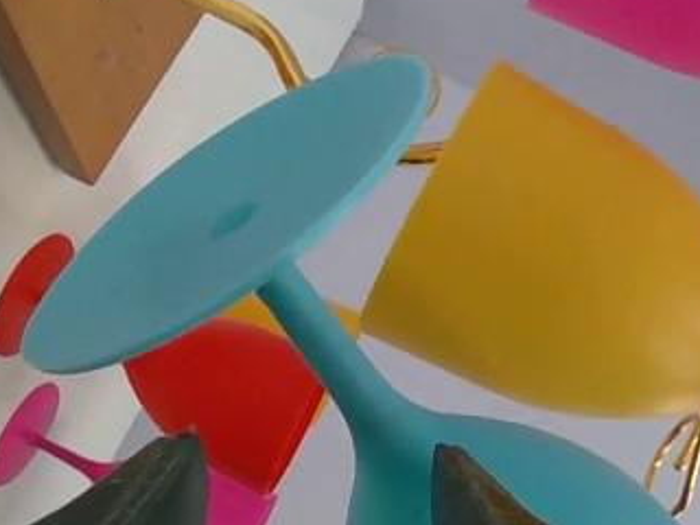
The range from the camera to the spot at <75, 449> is 67.0cm.
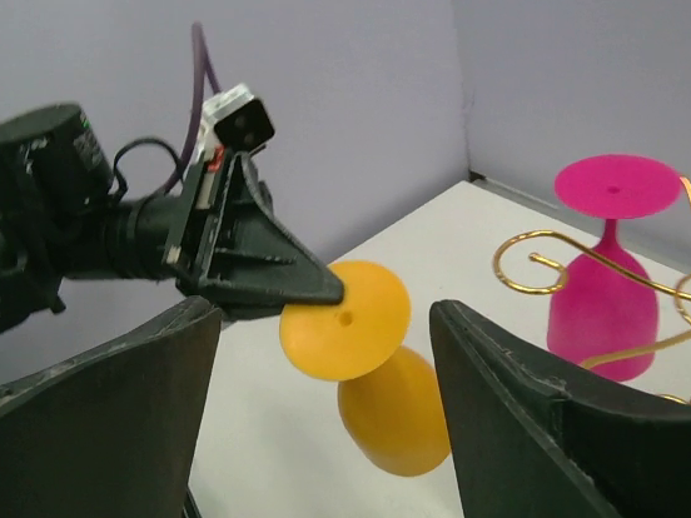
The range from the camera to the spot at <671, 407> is 6.9cm.
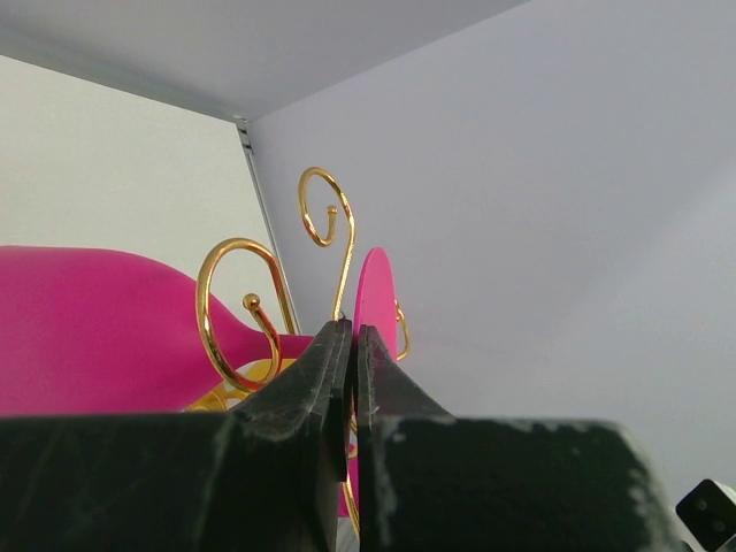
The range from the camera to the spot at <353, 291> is 84.9cm.
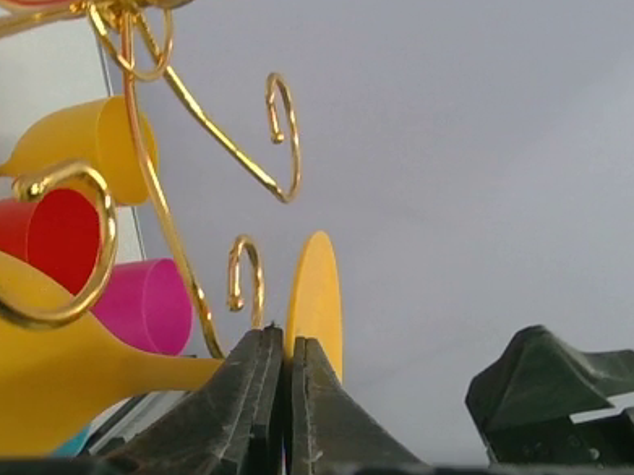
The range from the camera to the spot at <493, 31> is 72.7cm.
